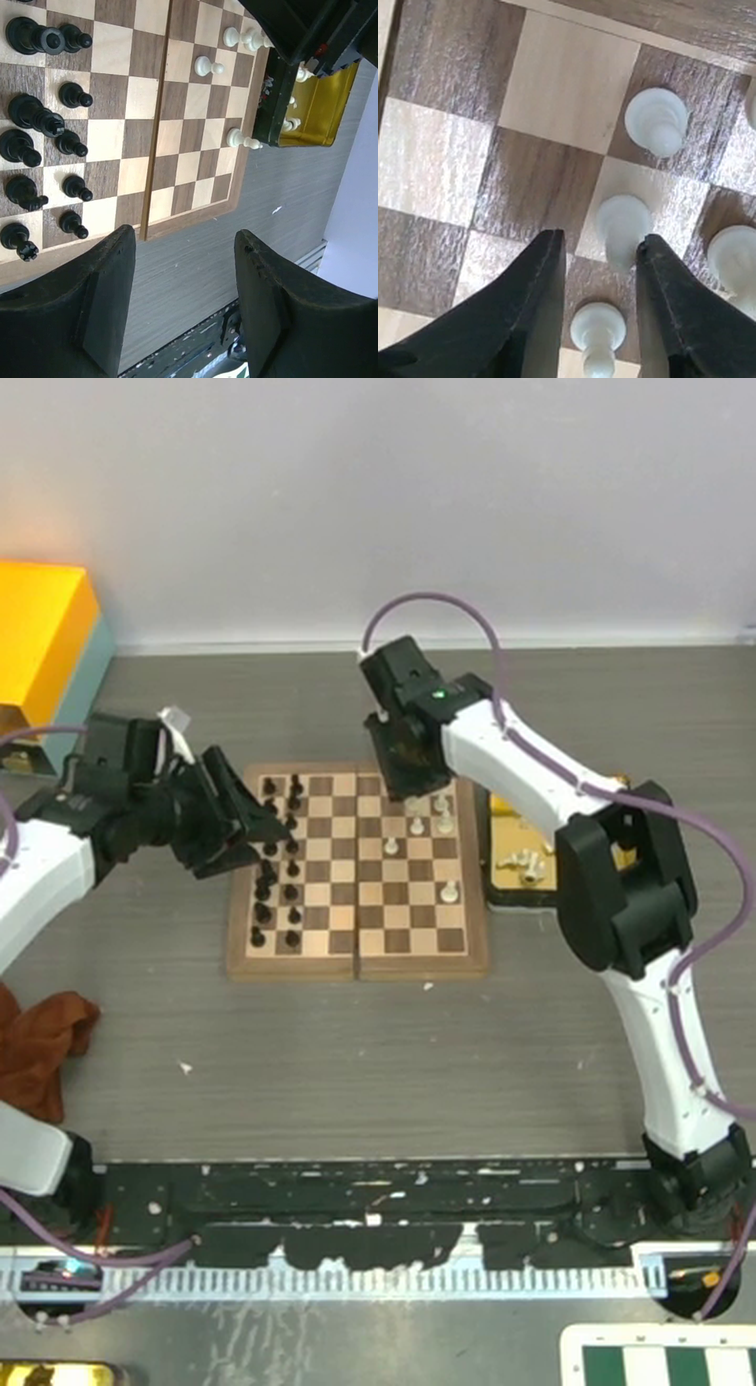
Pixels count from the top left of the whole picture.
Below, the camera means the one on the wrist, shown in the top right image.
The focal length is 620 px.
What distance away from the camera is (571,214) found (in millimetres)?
169

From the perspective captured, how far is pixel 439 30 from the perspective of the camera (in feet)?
0.498

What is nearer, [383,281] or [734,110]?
[734,110]

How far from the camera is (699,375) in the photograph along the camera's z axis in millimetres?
63

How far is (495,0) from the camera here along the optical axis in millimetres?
149

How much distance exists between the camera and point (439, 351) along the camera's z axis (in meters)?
0.078

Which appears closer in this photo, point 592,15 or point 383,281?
point 592,15

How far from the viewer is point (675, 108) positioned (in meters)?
0.153

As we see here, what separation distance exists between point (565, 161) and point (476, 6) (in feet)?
0.148

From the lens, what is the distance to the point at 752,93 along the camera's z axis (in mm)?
155

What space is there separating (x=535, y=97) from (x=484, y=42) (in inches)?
0.73

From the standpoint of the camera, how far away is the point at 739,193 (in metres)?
0.165

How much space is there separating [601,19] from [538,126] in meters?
0.032

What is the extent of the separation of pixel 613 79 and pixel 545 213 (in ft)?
0.135

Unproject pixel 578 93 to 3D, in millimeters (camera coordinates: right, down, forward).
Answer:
(3, -24, 157)

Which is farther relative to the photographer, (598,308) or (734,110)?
(598,308)

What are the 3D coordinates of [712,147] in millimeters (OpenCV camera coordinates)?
(39, -11, 161)
